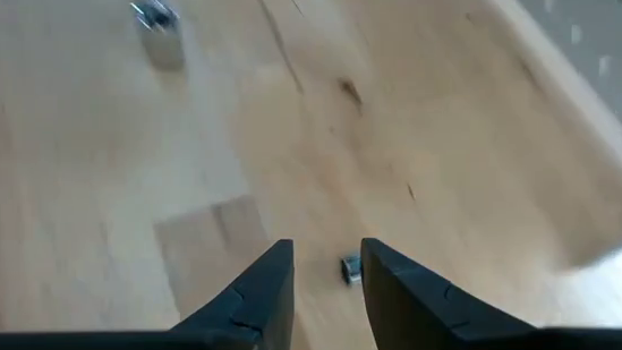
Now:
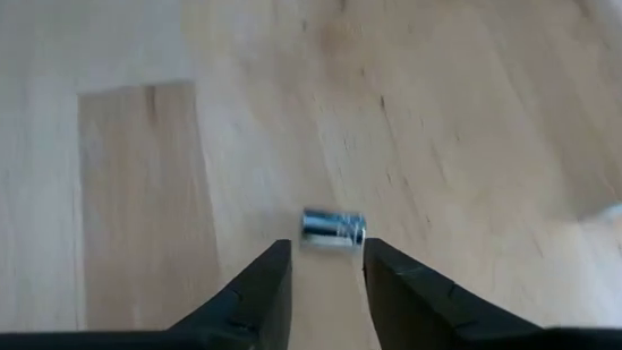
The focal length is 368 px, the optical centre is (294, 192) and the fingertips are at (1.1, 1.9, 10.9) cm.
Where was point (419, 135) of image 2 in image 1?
[443, 213]
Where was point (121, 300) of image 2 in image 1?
out of view
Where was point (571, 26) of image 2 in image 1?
[532, 101]
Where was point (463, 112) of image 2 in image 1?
[470, 188]
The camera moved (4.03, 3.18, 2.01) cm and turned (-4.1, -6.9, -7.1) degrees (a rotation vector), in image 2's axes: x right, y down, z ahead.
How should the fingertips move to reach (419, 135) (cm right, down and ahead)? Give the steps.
Match in image 1: (443, 213)
Lens distortion: small
Without the rotation = (443, 213) rotated by (4.1, 6.9, 7.1) degrees = (494, 209)
Disparity in x = 494 - 419 = 75 px
Pixels from centre = 494 - 294 = 200 px
Depth = (focal length · move right - pixels from centre · move ahead) / disparity = (368 · 4.03 - 200 · 2.01) / 75 = (1483.04 - 402) / 75 = 1081.04 / 75 = 14.4 cm
Right of the camera = (x - centre x) · depth / focal length = (419 - 294) · 14.4 / 368 = 4.9 cm
Down from the camera = (y - centre y) · depth / focal length = (135 - 192) · 14.4 / 368 = -2.2 cm
From the fingertips = (right, down, depth) - fingertips = (4.9, -2.2, 14.4) - (1.1, 1.9, 10.9) = (3.8, -4.1, 3.5) cm
Between the fingers? no
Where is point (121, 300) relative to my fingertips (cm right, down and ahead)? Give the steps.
Match in image 1: out of view, so can't triangulate
Depth by eye ≈ 11.7 cm
Right of the camera = (x - centre x) · depth / focal length = (121 - 294) · 11.7 / 368 = -5.5 cm
Down from the camera = (y - centre y) · depth / focal length = (300 - 192) · 11.7 / 368 = 3.4 cm
From the fingertips = (right, down, depth) - fingertips = (-5.5, 3.4, 11.7) - (1.1, 1.9, 10.9) = (-6.6, 1.5, 0.8) cm
Between the fingers? no
